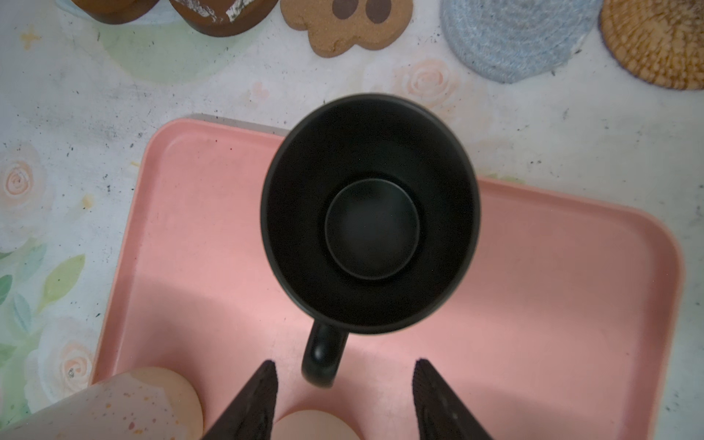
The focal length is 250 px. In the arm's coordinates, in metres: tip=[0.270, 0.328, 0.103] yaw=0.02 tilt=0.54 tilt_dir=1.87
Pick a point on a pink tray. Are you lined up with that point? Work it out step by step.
Pink tray: at (546, 341)
Spot straight below the gripper: (346, 358)
Error right in the image ≈ 0.125 m
Error up in the image ≈ -0.014 m (measured parallel to the ground, though from here the point appears above the landing spot)
Image right, in the arm's axes = (cos(yaw), sin(yaw)) = (cos(0.02), sin(0.02)) = (1.000, 0.020)
Image up, in the arm's axes = (-sin(yaw), cos(yaw)) = (-0.020, 1.000)
Move = error right × image right + error up × image up = 0.125 × (1.000, 0.020) + (-0.014) × (-0.020, 1.000) = (0.125, -0.011) m
New position = tip + move = (0.270, 0.328) + (0.125, -0.011) = (0.395, 0.317) m
Length of the move = √(0.125² + (-0.011)²) = 0.125 m
Lined up (within 0.02 m)? 0.125 ≥ 0.02, so no
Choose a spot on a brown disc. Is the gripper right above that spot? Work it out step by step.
Brown disc: at (216, 17)
Spot straight below the gripper: (346, 358)
Error right in the image ≈ -0.117 m
Error up in the image ≈ 0.220 m
Image right, in the arm's axes = (cos(yaw), sin(yaw)) = (cos(0.02), sin(0.02)) = (1.000, 0.020)
Image up, in the arm's axes = (-sin(yaw), cos(yaw)) = (-0.020, 1.000)
Move = error right × image right + error up × image up = -0.117 × (1.000, 0.020) + 0.220 × (-0.020, 1.000) = (-0.121, 0.218) m
New position = tip + move = (0.270, 0.328) + (-0.121, 0.218) = (0.149, 0.546) m
Length of the move = √((-0.121)² + 0.218²) = 0.249 m
Lined up (within 0.02 m)? 0.249 ≥ 0.02, so no
